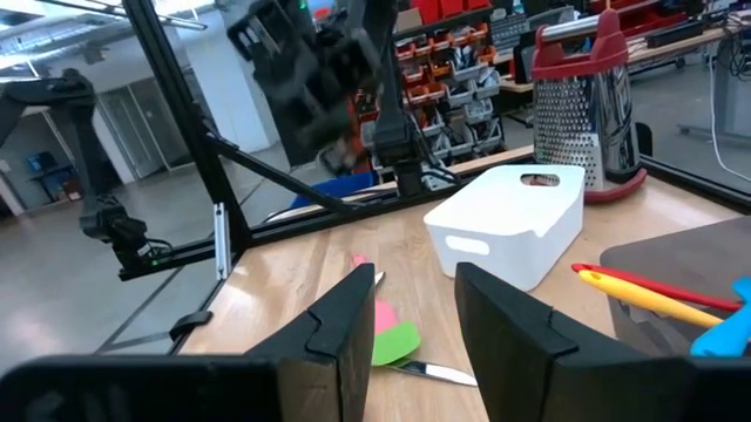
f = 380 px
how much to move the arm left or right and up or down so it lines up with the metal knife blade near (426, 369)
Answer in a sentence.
The alignment correction needed for the metal knife blade near (426, 369) in the tool frame is 36 millimetres to the right and 210 millimetres down.

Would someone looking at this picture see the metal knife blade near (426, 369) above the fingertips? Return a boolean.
False.

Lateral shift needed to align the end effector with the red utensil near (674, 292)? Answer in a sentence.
The side-to-side move that centers the gripper on the red utensil near (674, 292) is 199 millimetres to the right.

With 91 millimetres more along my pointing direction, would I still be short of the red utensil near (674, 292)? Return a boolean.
true

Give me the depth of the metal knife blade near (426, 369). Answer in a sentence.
The metal knife blade near (426, 369) has a depth from the camera of 359 millimetres.

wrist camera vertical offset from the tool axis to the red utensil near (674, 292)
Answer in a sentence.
According to the wrist camera, the red utensil near (674, 292) sits relative to the claw's center line at 90 millimetres down.

